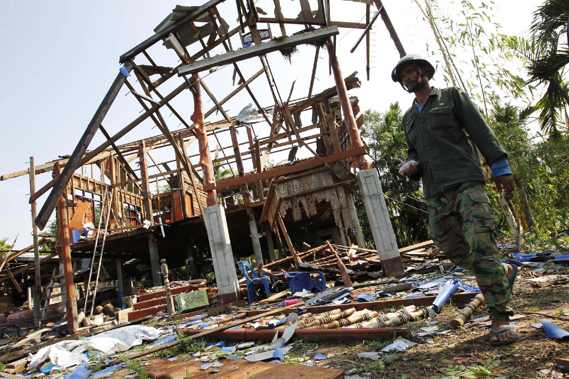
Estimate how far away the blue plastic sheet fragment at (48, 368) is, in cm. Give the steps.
Endpoints: (39, 369), (59, 366)
Physical size ≈ 29.9 cm
Size in the image = sqrt((59 - 39)^2 + (369 - 366)^2) = 20 px
Focal length ≈ 340 px
Distance = focal length * physical size / size in the image = 340 * 29.9 / 20 = 508.3 cm
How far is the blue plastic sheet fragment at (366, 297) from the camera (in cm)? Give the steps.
Endpoints: (355, 297), (376, 297)
Physical size ≈ 32.1 cm
Size in the image = 376 - 355 = 21 px
Distance = focal length * physical size / size in the image = 340 * 32.1 / 21 = 519.7 cm
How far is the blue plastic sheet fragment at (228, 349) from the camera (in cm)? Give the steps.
Endpoints: (219, 351), (236, 350)
Physical size ≈ 18.5 cm
Size in the image = sqrt((236 - 219)^2 + (351 - 350)^2) = 17 px
Distance = focal length * physical size / size in the image = 340 * 18.5 / 17 = 370.0 cm
